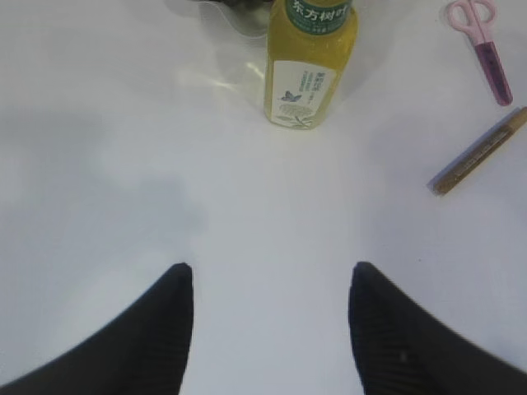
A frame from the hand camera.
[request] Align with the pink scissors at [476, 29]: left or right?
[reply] Right
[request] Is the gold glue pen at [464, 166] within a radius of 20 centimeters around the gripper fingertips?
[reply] Nope
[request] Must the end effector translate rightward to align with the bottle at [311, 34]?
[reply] Yep
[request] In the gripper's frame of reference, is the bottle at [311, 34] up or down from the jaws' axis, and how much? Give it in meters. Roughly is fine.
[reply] 0.07 meters up
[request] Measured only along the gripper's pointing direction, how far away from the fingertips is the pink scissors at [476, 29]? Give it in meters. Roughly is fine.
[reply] 0.34 meters
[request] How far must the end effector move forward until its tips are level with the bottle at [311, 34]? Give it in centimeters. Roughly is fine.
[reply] 17 centimeters
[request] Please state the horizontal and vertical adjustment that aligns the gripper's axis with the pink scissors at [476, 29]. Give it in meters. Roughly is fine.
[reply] 0.21 meters right and 0.07 meters up
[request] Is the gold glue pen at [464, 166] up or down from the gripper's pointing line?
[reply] Down
